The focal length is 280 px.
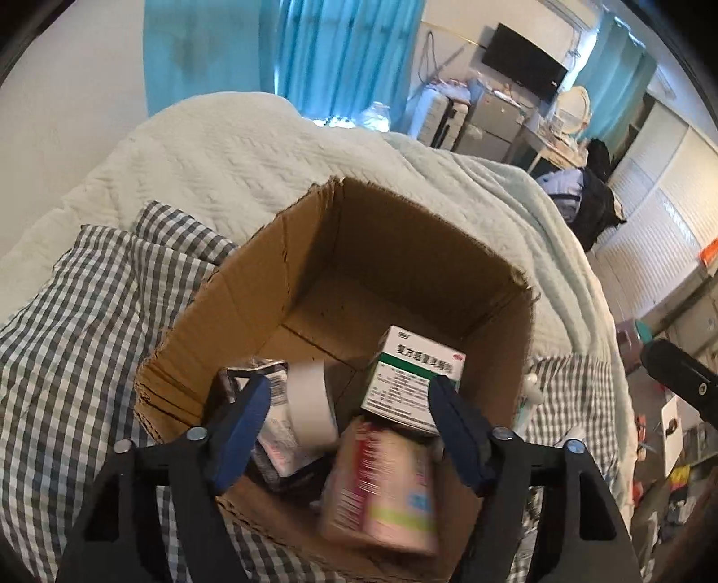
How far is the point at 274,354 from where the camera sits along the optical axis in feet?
0.943

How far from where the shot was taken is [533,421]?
32.3 centimetres

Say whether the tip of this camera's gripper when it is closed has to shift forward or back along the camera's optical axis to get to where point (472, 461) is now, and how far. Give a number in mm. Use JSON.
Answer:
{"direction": "back", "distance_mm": 65}

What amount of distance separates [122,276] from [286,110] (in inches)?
20.08

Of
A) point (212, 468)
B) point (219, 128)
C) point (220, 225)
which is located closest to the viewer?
point (212, 468)

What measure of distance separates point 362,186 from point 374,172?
27.7 centimetres

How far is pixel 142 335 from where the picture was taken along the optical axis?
0.256m

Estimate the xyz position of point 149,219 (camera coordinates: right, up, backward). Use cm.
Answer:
(-25.3, 10.6, -26.4)

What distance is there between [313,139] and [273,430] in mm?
516

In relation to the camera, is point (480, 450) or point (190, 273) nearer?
point (480, 450)

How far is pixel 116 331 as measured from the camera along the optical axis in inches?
9.10

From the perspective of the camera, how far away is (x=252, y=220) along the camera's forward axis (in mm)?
345

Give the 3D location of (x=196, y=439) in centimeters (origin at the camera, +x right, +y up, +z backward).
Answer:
(-4.7, -4.1, -6.6)

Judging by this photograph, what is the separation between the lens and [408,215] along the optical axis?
25.5 centimetres

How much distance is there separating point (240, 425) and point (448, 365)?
0.617ft

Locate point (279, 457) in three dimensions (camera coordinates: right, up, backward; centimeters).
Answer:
(-5.7, -12.3, -19.1)

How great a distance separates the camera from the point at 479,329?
0.296 meters

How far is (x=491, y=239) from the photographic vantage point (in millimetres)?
486

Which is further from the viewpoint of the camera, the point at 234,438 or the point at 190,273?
the point at 190,273

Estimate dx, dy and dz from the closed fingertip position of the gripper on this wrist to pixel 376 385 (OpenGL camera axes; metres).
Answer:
(0.020, -0.027, -0.072)

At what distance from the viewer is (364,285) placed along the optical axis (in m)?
0.352

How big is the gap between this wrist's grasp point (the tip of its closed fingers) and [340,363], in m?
0.169

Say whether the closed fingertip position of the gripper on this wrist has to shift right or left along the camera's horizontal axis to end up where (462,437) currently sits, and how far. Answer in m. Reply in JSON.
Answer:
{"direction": "right", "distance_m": 0.036}

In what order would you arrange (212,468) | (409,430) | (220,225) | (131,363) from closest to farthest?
(212,468), (409,430), (131,363), (220,225)

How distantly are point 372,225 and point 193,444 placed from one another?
0.262m

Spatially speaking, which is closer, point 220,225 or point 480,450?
point 480,450

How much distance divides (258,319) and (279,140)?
1.280 ft
